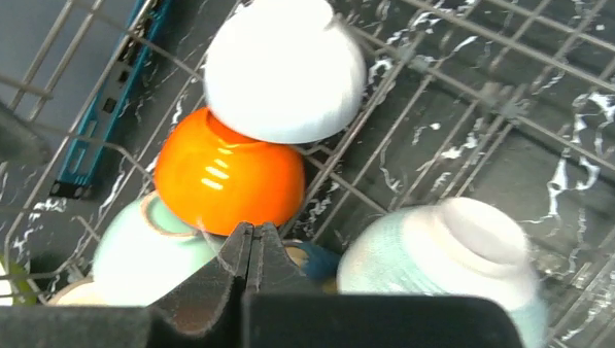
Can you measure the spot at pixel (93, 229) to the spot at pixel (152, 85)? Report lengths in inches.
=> 7.0 inches
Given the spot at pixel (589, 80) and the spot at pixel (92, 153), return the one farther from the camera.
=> the spot at pixel (92, 153)
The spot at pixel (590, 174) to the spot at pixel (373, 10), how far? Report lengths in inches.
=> 8.6 inches
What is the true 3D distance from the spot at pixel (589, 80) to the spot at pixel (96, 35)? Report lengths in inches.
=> 18.5 inches
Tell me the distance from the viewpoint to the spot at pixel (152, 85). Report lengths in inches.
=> 19.4 inches
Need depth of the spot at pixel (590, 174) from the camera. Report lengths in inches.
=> 12.9 inches
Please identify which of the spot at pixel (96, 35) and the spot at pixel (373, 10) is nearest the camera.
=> the spot at pixel (373, 10)
